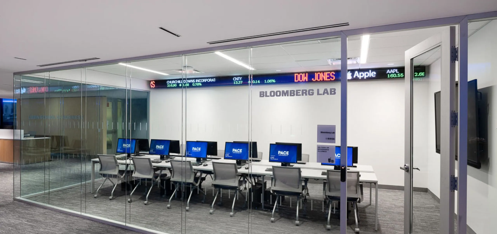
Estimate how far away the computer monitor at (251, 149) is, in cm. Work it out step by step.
Opposite edges: (233, 142), (256, 142)
Real size ≈ 30.3 cm
Size in pixels = 256 - 233 = 23 px
Focal length ≈ 260 px
Depth = focal length × real size / size in pixels = 260 × 30.3 / 23 = 342.5 cm
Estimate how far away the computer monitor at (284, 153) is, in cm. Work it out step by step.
Opposite edges: (269, 152), (296, 154)
Real size ≈ 35.4 cm
Size in pixels = √((296 - 269)² + (154 - 152)²) = 27 px
Depth = focal length × real size / size in pixels = 260 × 35.4 / 27 = 340.9 cm
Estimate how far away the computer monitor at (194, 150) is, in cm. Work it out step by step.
Opposite edges: (185, 149), (207, 149)
Real size ≈ 32.0 cm
Size in pixels = 207 - 185 = 22 px
Depth = focal length × real size / size in pixels = 260 × 32.0 / 22 = 378.2 cm
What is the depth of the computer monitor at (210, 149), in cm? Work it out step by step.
Opposite edges: (196, 141), (216, 141)
Real size ≈ 29.3 cm
Size in pixels = 216 - 196 = 20 px
Depth = focal length × real size / size in pixels = 260 × 29.3 / 20 = 380.9 cm
